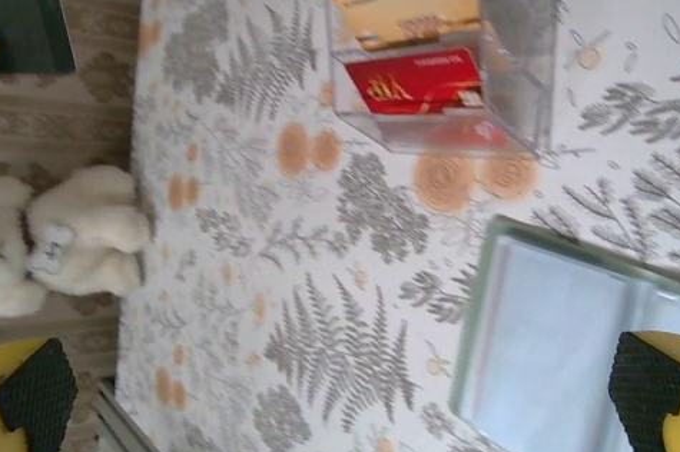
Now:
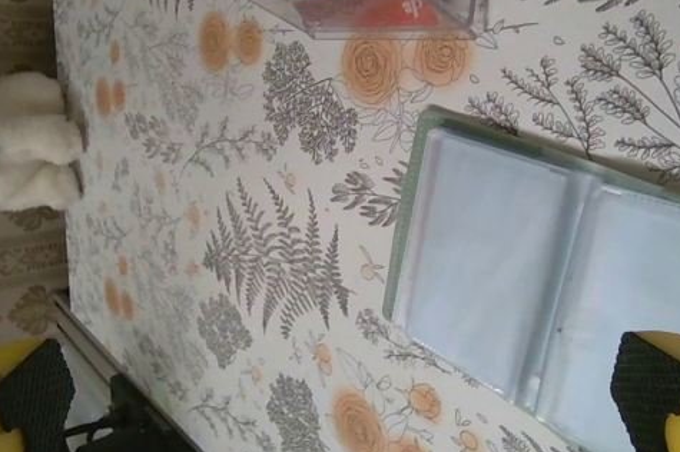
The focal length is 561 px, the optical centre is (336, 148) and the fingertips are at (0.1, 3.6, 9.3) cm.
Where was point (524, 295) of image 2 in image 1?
[589, 392]
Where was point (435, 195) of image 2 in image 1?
[504, 296]
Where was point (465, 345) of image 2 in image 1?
[533, 440]
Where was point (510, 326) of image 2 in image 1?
[576, 422]
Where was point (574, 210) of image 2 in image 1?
[634, 314]
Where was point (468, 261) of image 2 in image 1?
[535, 357]
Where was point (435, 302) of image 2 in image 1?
[503, 397]
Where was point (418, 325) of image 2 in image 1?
[486, 419]
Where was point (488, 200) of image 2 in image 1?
[554, 302]
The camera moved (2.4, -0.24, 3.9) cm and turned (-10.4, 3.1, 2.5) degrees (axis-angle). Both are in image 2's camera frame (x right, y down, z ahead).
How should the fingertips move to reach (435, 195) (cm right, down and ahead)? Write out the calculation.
Same point in image 1: (504, 296)
Lens distortion: small
Corrected for the turn = (504, 296) rotated by (10.4, -3.1, -2.5) degrees = (471, 183)
Parallax in x = 471 − 435 = 36 px
Pixels from centre = 471 − 336 = 135 px
Depth = (focal length × move right − pixels from centre × move ahead) ÷ parallax = (561 × 2.4 − 135 × 3.9) ÷ 36 = (1346.4 − 526.5) ÷ 36 = 819.9 ÷ 36 = 22.8 cm
Right of the camera = (x − centre x) × depth ÷ focal length = (435 − 336) × 22.8 ÷ 561 = 4.0 cm
Down from the camera = (y − centre y) × depth ÷ focal length = (195 − 148) × 22.8 ÷ 561 = 1.9 cm
Offset = (right, down, depth) − fingertips = (4.0, 1.9, 22.8) − (0.1, 3.6, 9.3) = (3.9, -1.7, 13.5) cm
Between the fingers? no
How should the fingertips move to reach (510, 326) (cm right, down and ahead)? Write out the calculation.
Same point in image 1: (576, 422)
Lens distortion: small
Corrected for the turn = (576, 422) rotated by (10.4, -3.1, -2.5) degrees = (535, 292)
Parallax in y = 292 − 326 = -34 px
Pixels from centre = 292 − 148 = 144 px
Depth = (focal length × move down − pixels from centre × move ahead) ÷ parallax = (561 × (-0.24) − 144 × 3.9) ÷ (-34) = (-134.64 − 561.6) ÷ (-34) = -696.24 ÷ (-34) = 20.5 cm
Right of the camera = (x − centre x) × depth ÷ focal length = (510 − 336) × 20.5 ÷ 561 = 6.4 cm
Down from the camera = (y − centre y) × depth ÷ focal length = (326 − 148) × 20.5 ÷ 561 = 6.5 cm
Offset = (right, down, depth) − fingertips = (6.4, 6.5, 20.5) − (0.1, 3.6, 9.3) = (6.3, 2.9, 11.2) cm
Between the fingers? no
